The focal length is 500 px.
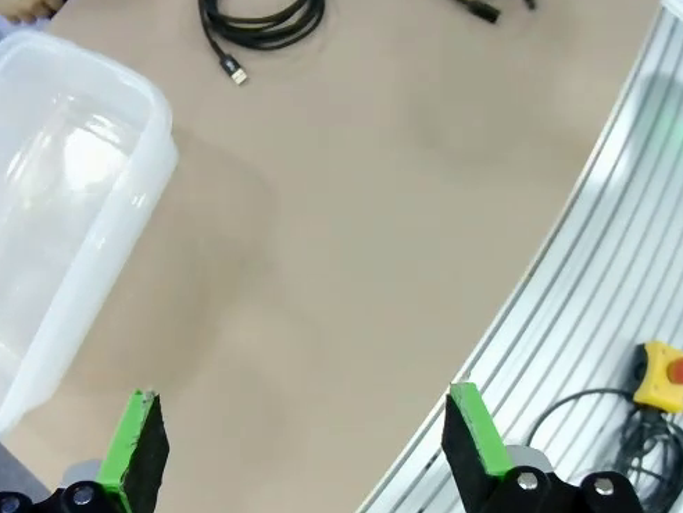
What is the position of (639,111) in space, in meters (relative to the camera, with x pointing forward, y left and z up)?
(0.644, -0.450, 0.217)

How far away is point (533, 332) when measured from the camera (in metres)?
0.60

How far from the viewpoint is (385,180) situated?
18.46 inches

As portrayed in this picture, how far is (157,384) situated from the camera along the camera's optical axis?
0.44m

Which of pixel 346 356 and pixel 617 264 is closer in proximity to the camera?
pixel 346 356

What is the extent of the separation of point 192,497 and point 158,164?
31.1 centimetres

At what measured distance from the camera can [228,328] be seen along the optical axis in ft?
1.47

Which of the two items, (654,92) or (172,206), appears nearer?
(172,206)

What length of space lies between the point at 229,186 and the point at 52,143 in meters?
0.20

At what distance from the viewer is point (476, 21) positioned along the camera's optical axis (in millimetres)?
492

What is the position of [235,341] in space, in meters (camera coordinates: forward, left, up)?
(0.448, 0.097, -0.077)

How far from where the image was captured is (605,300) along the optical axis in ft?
2.00

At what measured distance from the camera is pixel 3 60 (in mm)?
374

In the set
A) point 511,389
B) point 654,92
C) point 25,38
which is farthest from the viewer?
point 654,92

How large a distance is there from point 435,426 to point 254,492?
9.84 inches

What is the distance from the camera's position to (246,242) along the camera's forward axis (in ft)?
1.51

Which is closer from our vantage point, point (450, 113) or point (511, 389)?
point (450, 113)

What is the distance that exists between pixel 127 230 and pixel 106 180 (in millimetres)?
81

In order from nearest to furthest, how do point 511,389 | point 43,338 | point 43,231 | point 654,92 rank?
point 43,338 → point 43,231 → point 511,389 → point 654,92

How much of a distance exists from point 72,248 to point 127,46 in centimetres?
22.8

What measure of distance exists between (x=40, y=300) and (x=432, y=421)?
1.526 feet

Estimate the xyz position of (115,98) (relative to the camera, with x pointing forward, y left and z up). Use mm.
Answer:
(417, 206, 148)

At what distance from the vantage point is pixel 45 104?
453 millimetres
